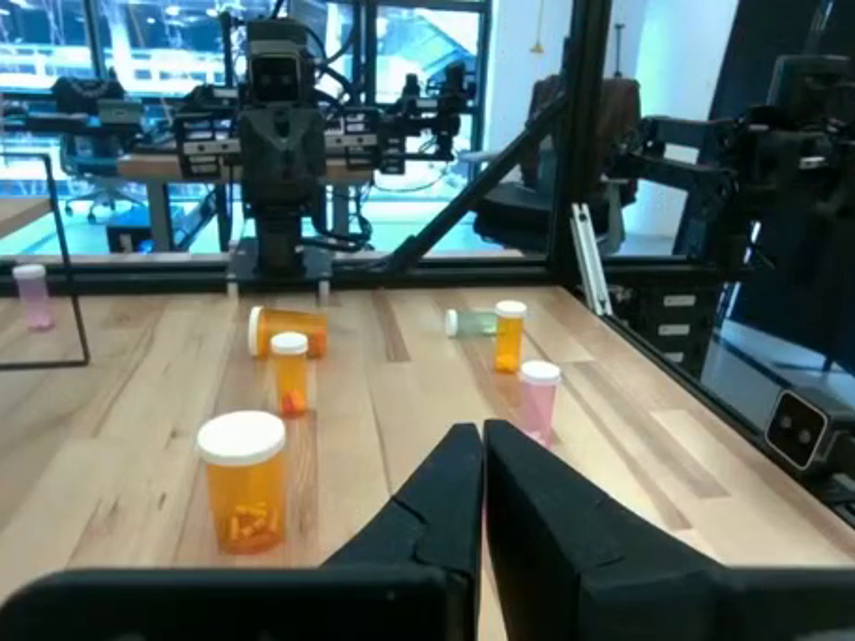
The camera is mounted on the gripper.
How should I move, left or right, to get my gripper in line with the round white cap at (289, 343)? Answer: For the round white cap at (289, 343), it's left.
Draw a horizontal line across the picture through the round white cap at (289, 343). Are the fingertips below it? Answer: Yes.
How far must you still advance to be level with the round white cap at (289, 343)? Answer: Roughly 32.4 cm.
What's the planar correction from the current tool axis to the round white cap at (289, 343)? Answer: It's 10.9 cm to the left and 9.8 cm down in the gripper's frame.
